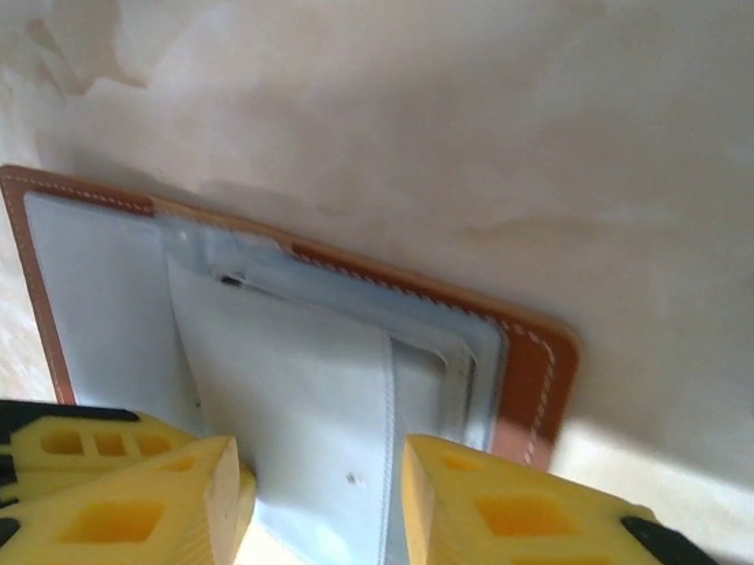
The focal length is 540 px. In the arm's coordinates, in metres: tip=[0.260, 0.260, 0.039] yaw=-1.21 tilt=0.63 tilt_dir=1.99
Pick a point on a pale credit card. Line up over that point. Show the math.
Pale credit card: at (290, 389)
Spot straight below the gripper: (376, 399)
Error right in the image ≈ -0.021 m
Error up in the image ≈ -0.008 m
Image right, in the arm's axes = (cos(yaw), sin(yaw)) = (cos(-1.21), sin(-1.21)) = (0.353, -0.936)
Image up, in the arm's axes = (-sin(yaw), cos(yaw)) = (0.936, 0.353)
Move = error right * image right + error up * image up = -0.021 * (0.353, -0.936) + (-0.008) * (0.936, 0.353) = (-0.015, 0.017) m
Goal = tip + move = (0.260, 0.260) + (-0.015, 0.017) = (0.245, 0.277) m
Length of the move = sqrt((-0.015)^2 + 0.017^2) = 0.023 m
Lined up already (within 0.02 m)? 0.023 >= 0.02, so no
